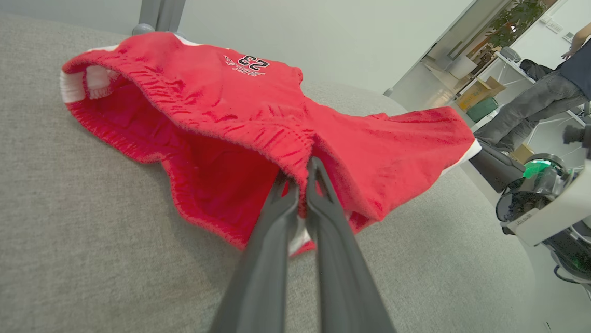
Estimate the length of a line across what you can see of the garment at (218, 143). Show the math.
Real size ≈ 26.0 cm
Opposite edges: (65, 103), (416, 196)
Apparent size = √((416 - 65)² + (196 - 103)²) = 363 px
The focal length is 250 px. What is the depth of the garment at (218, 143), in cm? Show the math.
Depth = focal length × real size / apparent size = 250 × 26.0 / 363 = 17.9 cm
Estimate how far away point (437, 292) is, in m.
0.245
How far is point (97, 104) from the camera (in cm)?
18.1
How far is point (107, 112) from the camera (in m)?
0.181
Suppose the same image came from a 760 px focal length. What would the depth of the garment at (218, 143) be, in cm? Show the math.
Depth = focal length × real size / apparent size = 760 × 26.0 / 363 = 54.4 cm
